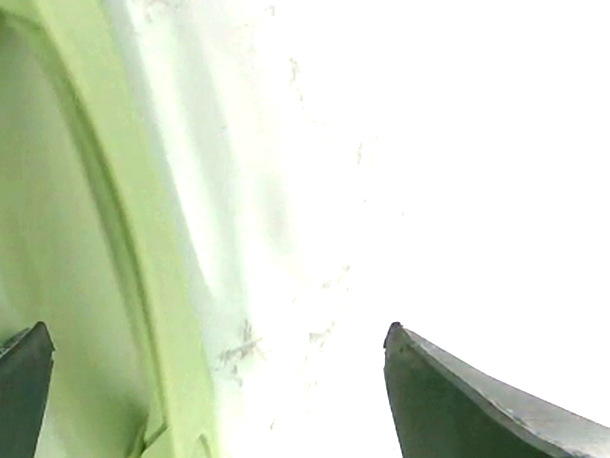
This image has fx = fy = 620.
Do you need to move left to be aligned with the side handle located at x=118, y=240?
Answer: yes
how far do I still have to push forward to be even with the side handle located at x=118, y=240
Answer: The side handle located at x=118, y=240 lies ahead of the gripper tips, along the gripper axis, by 1.6 cm.
